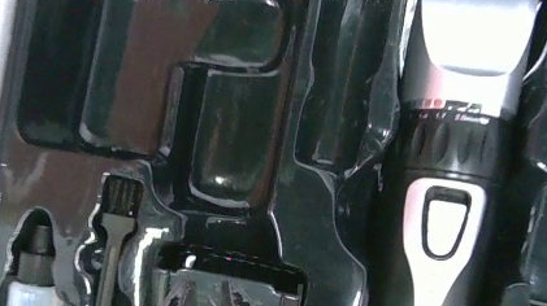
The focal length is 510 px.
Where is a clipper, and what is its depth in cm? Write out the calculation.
Position in the image: (473, 21)
Edge pixels: (389, 159), (503, 174)
Size in pixels = √((503 − 389)² + (174 − 159)²) = 115 px
Physical size ≈ 3.5 cm
Depth = focal length × physical size / size in pixels = 510 × 3.5 / 115 = 15.5 cm
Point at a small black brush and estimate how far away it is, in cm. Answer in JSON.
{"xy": [121, 192], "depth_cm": 18.3}
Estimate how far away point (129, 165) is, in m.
0.18
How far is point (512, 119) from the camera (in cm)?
16.3
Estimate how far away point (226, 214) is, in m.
0.19
